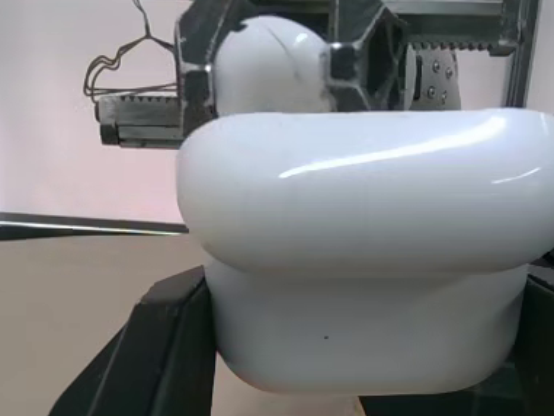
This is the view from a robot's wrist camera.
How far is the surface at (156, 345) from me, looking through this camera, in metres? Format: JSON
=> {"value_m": 0.07}
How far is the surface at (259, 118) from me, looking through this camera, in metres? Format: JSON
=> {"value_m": 0.08}
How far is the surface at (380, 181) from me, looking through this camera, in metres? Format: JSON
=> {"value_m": 0.07}
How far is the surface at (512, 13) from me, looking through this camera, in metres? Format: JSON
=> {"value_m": 0.13}
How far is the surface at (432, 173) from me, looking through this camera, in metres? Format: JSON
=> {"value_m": 0.07}
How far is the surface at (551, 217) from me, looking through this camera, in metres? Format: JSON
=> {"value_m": 0.07}
